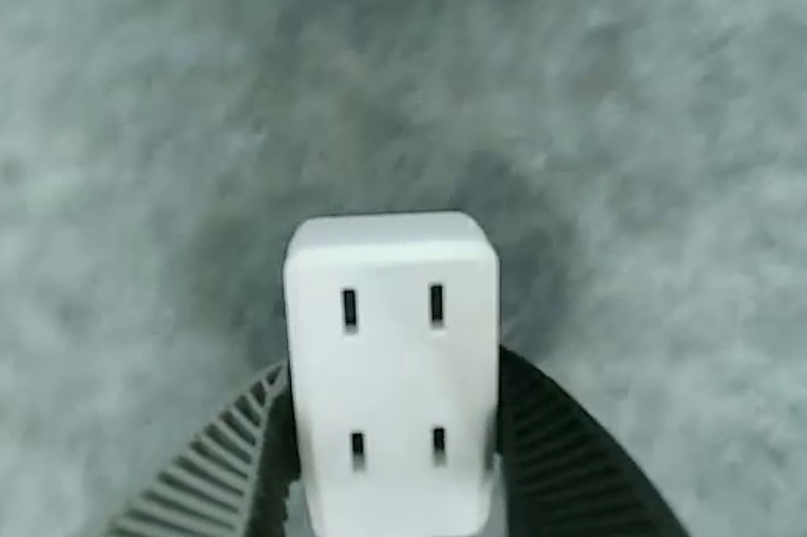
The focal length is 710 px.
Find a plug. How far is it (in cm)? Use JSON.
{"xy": [390, 293], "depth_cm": 9.2}
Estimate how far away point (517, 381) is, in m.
0.106
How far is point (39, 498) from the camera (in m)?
0.126
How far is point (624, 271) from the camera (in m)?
0.119
